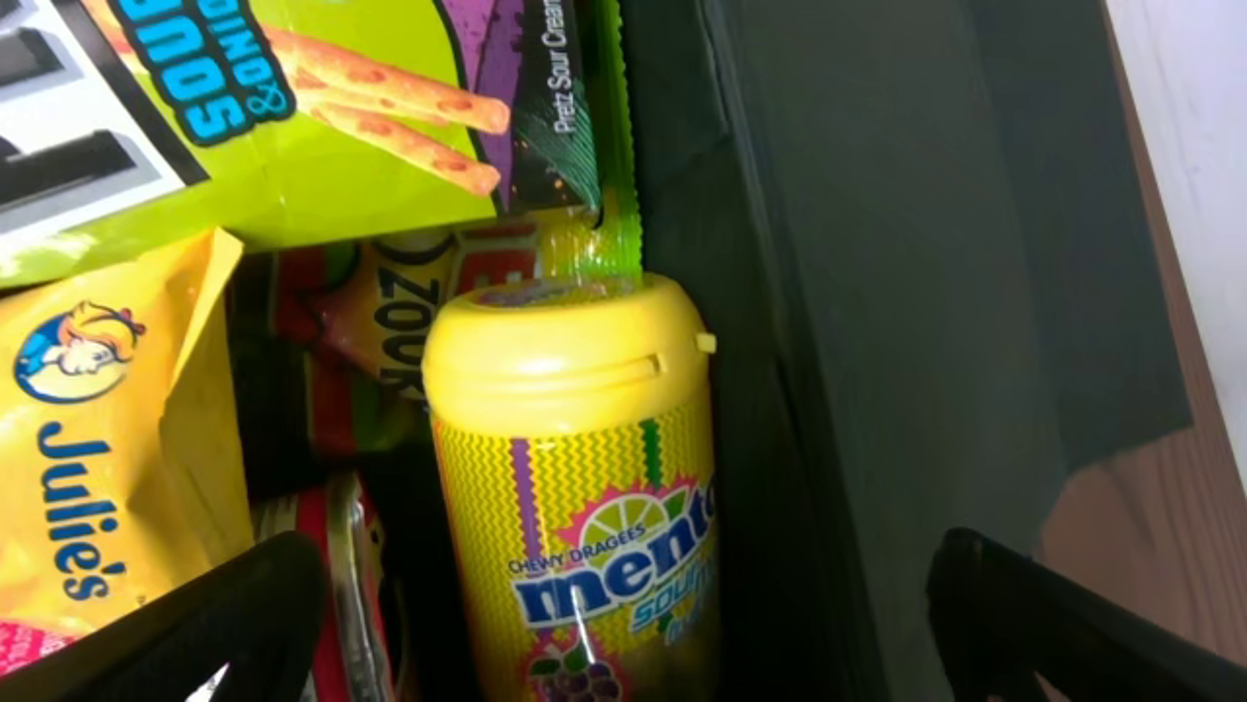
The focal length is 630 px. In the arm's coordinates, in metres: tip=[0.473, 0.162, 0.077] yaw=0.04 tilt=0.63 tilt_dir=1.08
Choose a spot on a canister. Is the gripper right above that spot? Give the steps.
Canister: pixel (575, 486)
Spot straight below the gripper: (581, 555)
Error right in the image ≈ -0.003 m
Error up in the image ≈ 0.012 m
Image right, in the arm's axes = (cos(yaw), sin(yaw)) = (cos(0.04), sin(0.04)) = (0.999, 0.040)
Image up, in the arm's axes = (-sin(yaw), cos(yaw)) = (-0.040, 0.999)
Move = error right × image right + error up × image up = -0.003 × (0.999, 0.040) + 0.012 × (-0.040, 0.999) = (-0.003, 0.012) m
Target = tip + move = (0.473, 0.162) + (-0.003, 0.012) = (0.470, 0.174) m
Distance to move = √((-0.003)² + 0.012²) = 0.012 m
Lined up (within 0.02 m)? 0.012 < 0.02, so yes
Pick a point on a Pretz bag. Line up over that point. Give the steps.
Pretz bag: pixel (390, 98)
Spot straight below the gripper: (581, 555)
Error right in the image ≈ -0.035 m
Error up in the image ≈ 0.072 m
Image right, in the arm's axes = (cos(yaw), sin(yaw)) = (cos(0.04), sin(0.04)) = (0.999, 0.040)
Image up, in the arm's axes = (-sin(yaw), cos(yaw)) = (-0.040, 0.999)
Move = error right × image right + error up × image up = -0.035 × (0.999, 0.040) + 0.072 × (-0.040, 0.999) = (-0.038, 0.071) m
Target = tip + move = (0.473, 0.162) + (-0.038, 0.071) = (0.435, 0.233) m
Distance to move = √((-0.038)² + 0.071²) = 0.081 m
Lined up already (within 0.02 m)? 0.081 ≥ 0.02, so no
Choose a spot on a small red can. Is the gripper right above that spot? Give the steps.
Small red can: pixel (357, 609)
Spot straight below the gripper: (581, 555)
Error right in the image ≈ -0.036 m
Error up in the image ≈ -0.008 m
Image right, in the arm's axes = (cos(yaw), sin(yaw)) = (cos(0.04), sin(0.04)) = (0.999, 0.040)
Image up, in the arm's axes = (-sin(yaw), cos(yaw)) = (-0.040, 0.999)
Move = error right × image right + error up × image up = -0.036 × (0.999, 0.040) + (-0.008) × (-0.040, 0.999) = (-0.036, -0.009) m
Target = tip + move = (0.473, 0.162) + (-0.036, -0.009) = (0.437, 0.153) m
Distance to move = √((-0.036)² + (-0.009)²) = 0.037 m
Lined up (within 0.02 m)? 0.037 ≥ 0.02, so no
